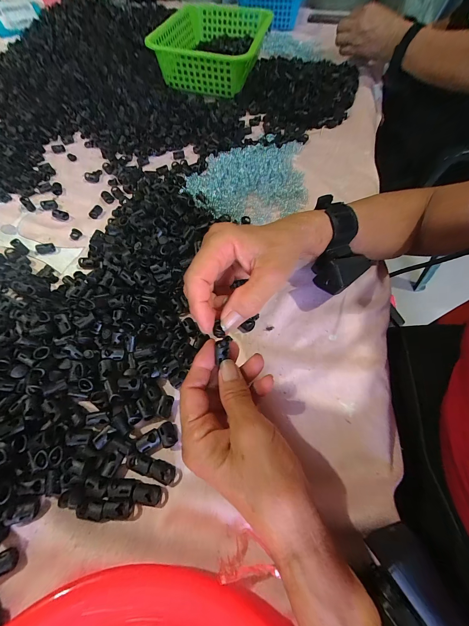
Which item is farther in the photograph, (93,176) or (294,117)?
(294,117)

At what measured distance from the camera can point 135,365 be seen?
25.5cm

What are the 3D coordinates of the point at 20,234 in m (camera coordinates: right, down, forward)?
(-0.293, -0.108, 0.355)

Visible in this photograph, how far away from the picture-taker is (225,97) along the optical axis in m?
0.556

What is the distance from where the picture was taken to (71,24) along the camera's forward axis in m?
0.506

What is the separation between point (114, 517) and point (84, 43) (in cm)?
76.8

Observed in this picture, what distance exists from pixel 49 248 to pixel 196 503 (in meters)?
0.340

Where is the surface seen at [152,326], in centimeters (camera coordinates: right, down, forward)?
(-8.6, 1.5, 27.2)

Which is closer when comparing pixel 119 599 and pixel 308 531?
pixel 308 531

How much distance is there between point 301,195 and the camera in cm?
39.8

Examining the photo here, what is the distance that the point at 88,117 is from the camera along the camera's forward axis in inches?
18.78

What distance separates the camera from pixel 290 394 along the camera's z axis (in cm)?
25.3

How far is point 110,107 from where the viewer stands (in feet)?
1.547

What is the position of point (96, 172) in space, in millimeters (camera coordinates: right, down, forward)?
(-223, -226, 418)

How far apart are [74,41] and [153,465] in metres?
0.753

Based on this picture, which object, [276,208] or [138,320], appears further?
[276,208]

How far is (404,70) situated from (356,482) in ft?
2.450

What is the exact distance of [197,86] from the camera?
0.548 metres

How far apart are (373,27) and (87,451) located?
0.873 metres

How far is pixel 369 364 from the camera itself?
0.264 meters

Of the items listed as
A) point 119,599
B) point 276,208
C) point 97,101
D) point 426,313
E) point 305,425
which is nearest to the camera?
point 119,599

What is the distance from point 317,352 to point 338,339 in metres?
0.031

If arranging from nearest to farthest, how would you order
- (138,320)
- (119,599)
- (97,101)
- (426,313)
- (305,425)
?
(119,599), (305,425), (138,320), (97,101), (426,313)
